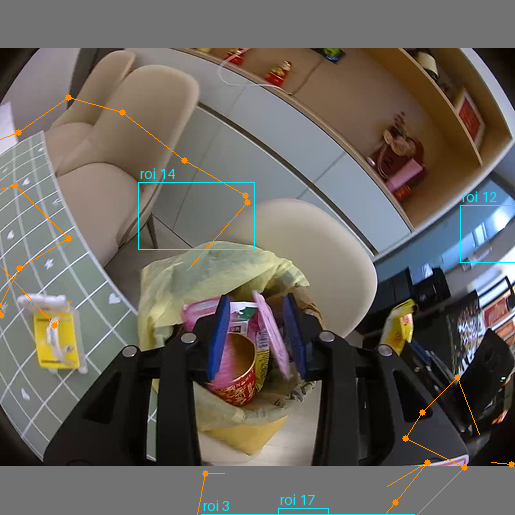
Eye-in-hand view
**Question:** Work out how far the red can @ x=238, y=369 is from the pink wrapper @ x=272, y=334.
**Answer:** 6 centimeters

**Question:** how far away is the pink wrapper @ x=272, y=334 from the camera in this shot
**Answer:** 21 centimeters

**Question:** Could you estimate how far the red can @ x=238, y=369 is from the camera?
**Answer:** 16 centimeters

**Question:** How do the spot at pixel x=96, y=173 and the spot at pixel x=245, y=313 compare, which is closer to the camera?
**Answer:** the spot at pixel x=245, y=313

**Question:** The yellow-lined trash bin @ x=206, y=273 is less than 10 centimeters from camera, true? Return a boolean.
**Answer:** false

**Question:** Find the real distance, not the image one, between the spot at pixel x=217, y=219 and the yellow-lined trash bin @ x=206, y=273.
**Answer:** 75 centimeters

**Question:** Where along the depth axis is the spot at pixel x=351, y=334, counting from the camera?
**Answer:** 157 centimeters

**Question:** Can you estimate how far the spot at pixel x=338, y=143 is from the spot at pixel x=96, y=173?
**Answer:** 92 centimeters

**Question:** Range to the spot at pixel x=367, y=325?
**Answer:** 155 centimeters

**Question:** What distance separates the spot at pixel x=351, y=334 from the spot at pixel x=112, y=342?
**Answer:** 188 centimeters

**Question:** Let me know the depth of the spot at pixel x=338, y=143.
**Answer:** 54 centimeters

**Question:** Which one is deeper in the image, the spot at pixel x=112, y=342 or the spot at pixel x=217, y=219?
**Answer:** the spot at pixel x=217, y=219

